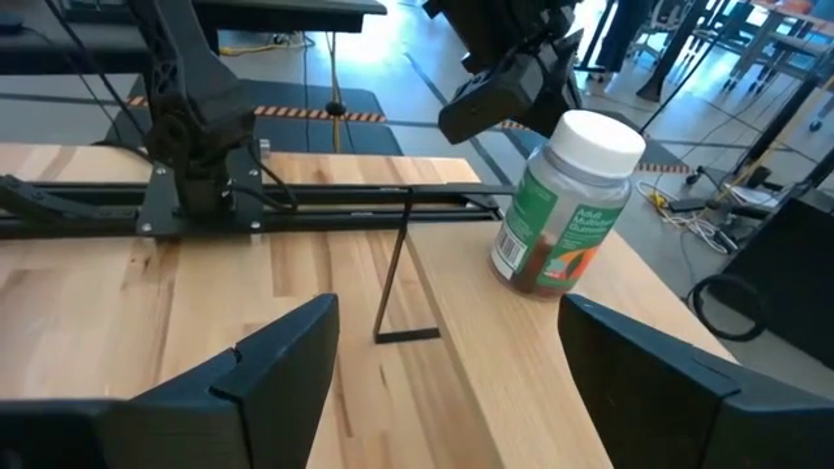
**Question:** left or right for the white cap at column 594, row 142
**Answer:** Right

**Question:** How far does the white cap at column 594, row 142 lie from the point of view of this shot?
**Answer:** About 0.225 m

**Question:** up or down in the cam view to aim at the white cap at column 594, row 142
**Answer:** Up

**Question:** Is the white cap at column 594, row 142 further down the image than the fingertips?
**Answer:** No

